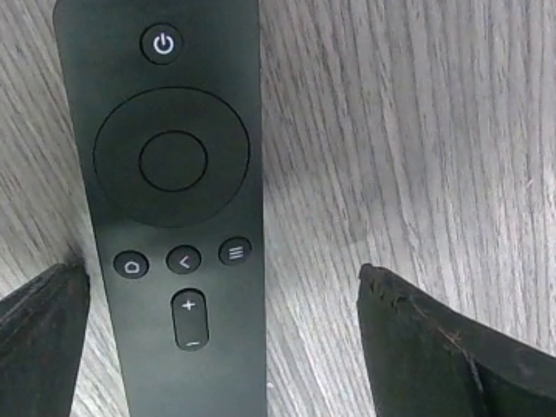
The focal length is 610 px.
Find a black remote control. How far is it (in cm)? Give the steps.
Position in the image: (177, 233)
Endpoints: (96, 243), (262, 228)
Size in pixels = sqrt((262 - 96)**2 + (243 - 228)**2) = 167 px
True size ~ 3.7 cm
Distance from the camera = focal length * true size / size in pixels = 610 * 3.7 / 167 = 13.5 cm
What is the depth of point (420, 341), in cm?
10.1
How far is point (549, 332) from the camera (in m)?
0.192
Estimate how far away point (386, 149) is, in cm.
14.8
